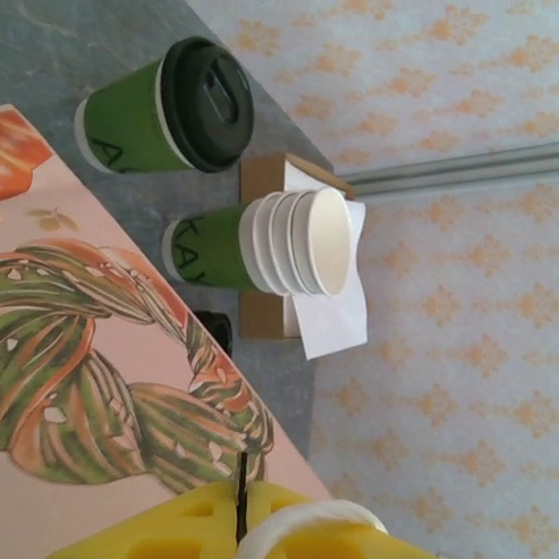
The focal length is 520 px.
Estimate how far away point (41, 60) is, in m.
0.37
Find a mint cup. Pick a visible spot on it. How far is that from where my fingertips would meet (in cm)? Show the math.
Where the fingertips would meet: at (240, 509), depth ≈ 9.4 cm
Mint cup: at (180, 114), depth ≈ 33.1 cm
Ahead = object depth - fingertip depth = 33.1 - 9.4 = 23.7 cm
Right of the fingertips ≈ -3.5 cm
Down from the fingertips ≈ -16.4 cm
Distance = √(ahead² + right² + down²) = √(23.7² + (-3.5)² + (-16.4)²) = 29.0 cm
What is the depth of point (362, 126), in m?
0.70
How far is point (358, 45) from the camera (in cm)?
54.8
